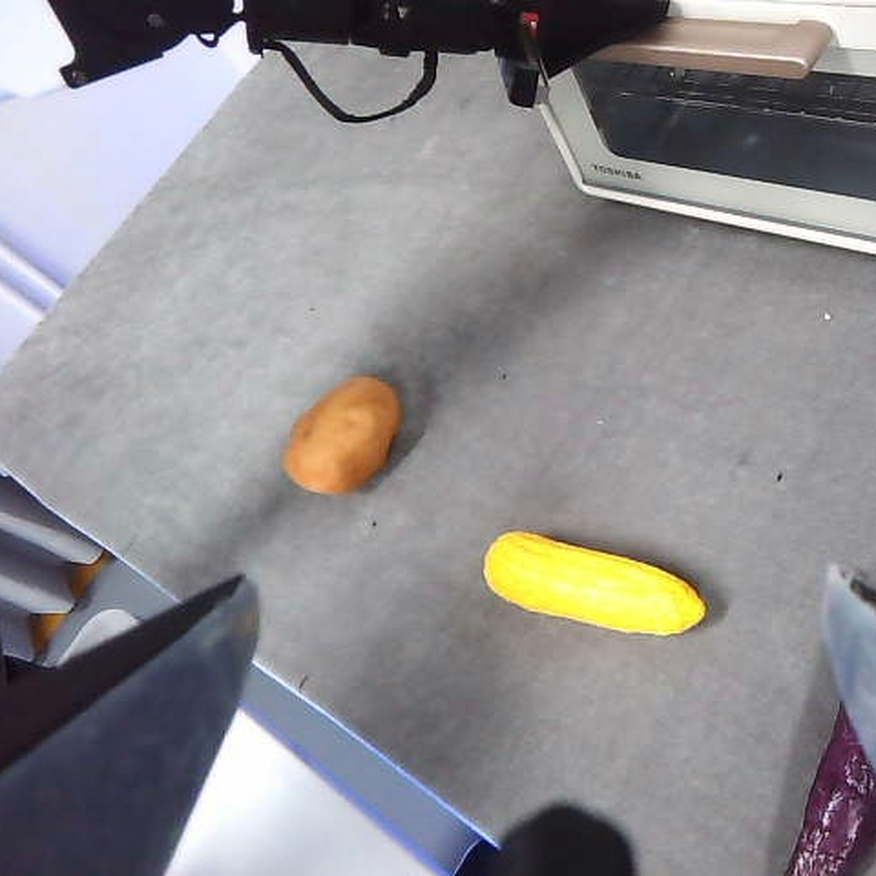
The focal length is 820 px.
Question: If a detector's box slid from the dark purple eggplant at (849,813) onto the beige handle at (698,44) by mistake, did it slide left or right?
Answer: Left.

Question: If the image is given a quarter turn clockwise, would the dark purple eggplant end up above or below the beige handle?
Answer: Below.

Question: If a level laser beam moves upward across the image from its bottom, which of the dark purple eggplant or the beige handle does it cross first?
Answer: The dark purple eggplant.

